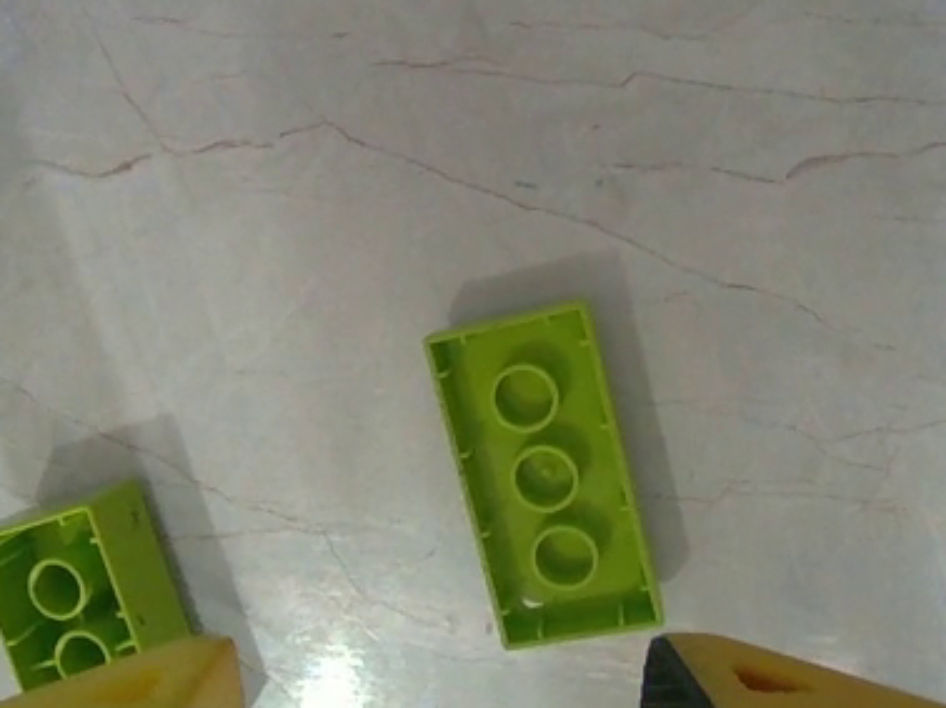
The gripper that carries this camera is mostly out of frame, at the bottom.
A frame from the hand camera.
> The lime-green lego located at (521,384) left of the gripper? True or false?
false
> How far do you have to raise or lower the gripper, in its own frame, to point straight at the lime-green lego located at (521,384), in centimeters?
down 2 cm
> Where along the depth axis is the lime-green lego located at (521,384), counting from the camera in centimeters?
~19 cm
